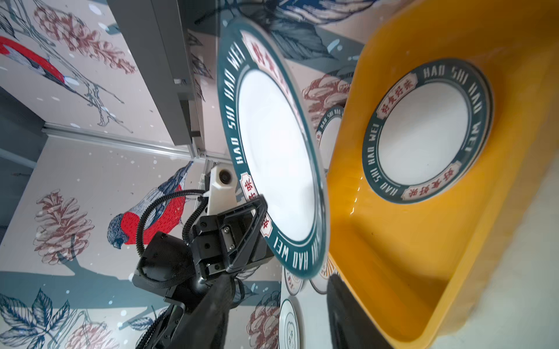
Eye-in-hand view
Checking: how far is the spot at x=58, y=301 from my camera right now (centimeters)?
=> The camera is 63.6 centimeters from the spot at x=58, y=301.
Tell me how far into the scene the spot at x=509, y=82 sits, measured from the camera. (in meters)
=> It's about 0.192 meters away.
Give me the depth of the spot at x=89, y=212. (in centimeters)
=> Somewhere near 71.8 centimeters.
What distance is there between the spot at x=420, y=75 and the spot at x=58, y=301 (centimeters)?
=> About 110.9 centimeters, straight-line.
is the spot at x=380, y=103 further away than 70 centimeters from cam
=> No
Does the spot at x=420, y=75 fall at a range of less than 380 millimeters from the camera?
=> Yes
